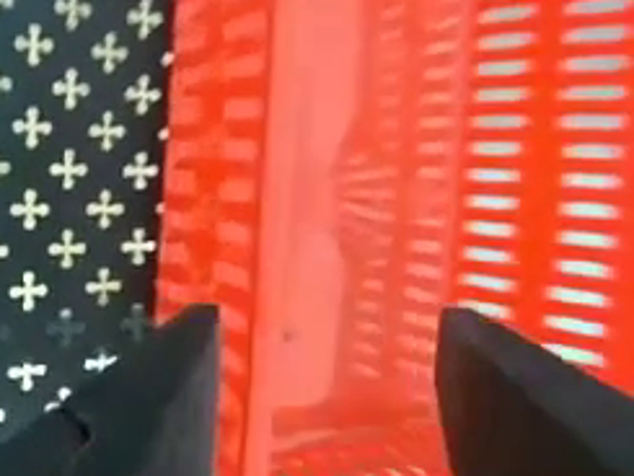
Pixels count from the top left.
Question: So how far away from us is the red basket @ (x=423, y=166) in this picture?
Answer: 8.9 inches.

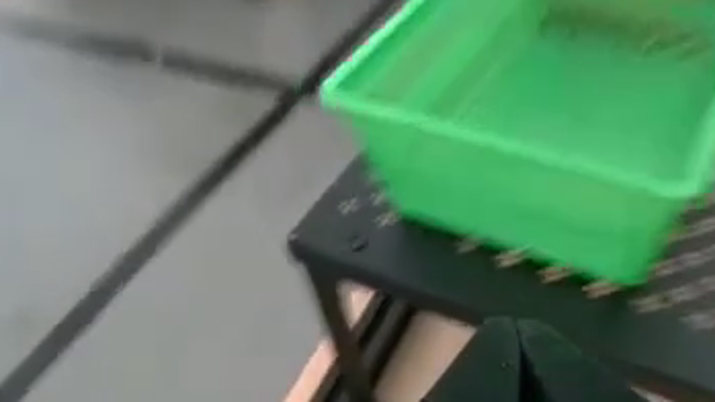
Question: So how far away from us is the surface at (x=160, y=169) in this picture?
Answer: 74.5 inches.

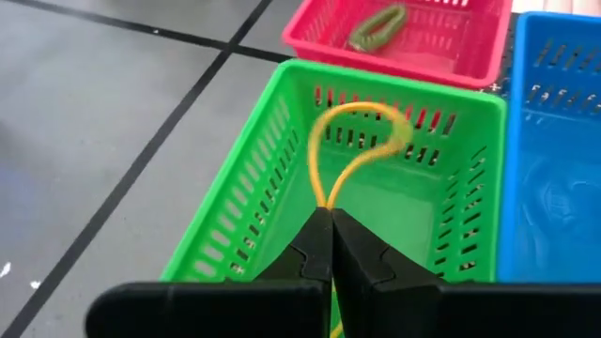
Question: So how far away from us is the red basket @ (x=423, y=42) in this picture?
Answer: 9.4 inches.

